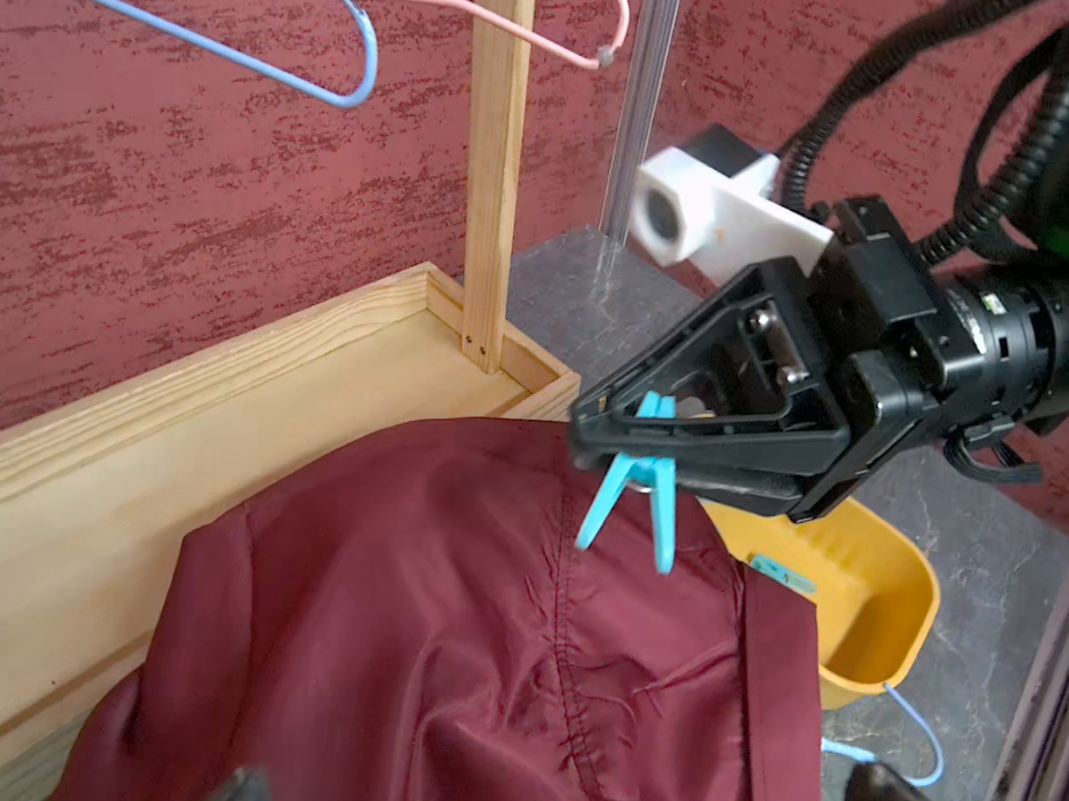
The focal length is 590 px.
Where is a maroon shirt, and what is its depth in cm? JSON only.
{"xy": [527, 726], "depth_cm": 27.3}
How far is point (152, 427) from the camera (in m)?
0.507
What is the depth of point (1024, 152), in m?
0.169
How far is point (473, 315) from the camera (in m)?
0.603
